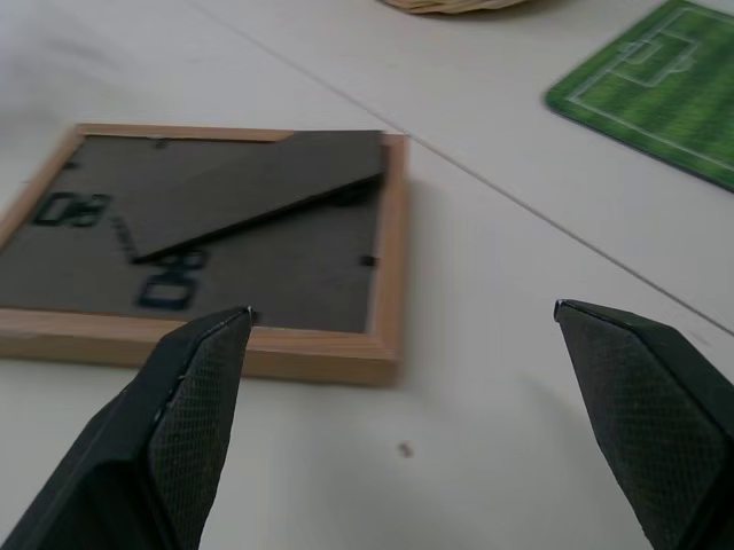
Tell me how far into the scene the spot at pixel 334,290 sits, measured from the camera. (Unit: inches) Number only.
6.3
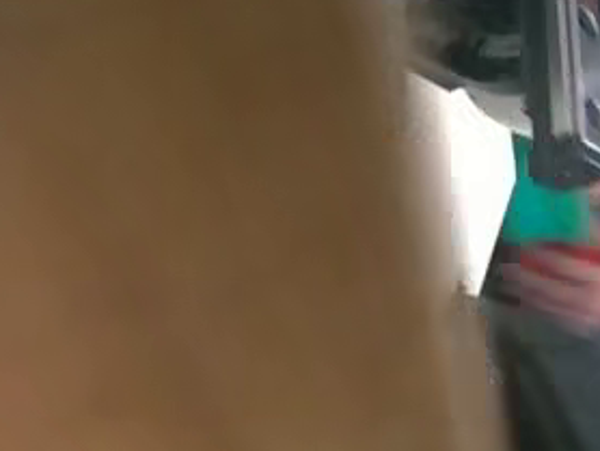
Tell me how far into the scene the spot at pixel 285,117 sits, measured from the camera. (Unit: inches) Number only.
1.6
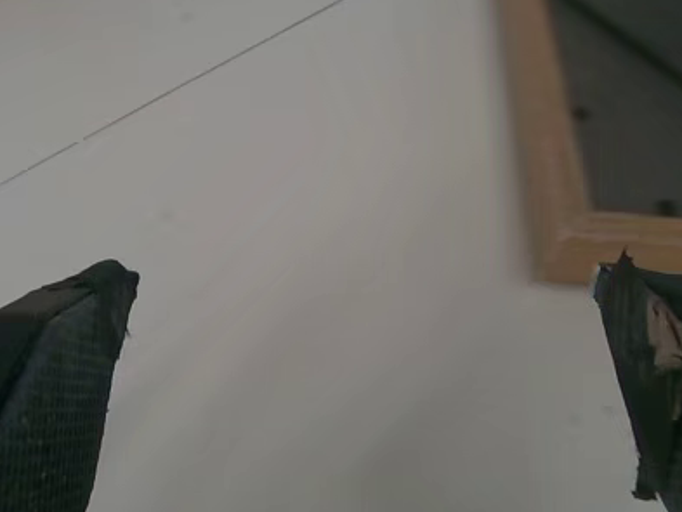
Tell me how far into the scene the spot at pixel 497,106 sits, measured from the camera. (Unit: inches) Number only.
9.9
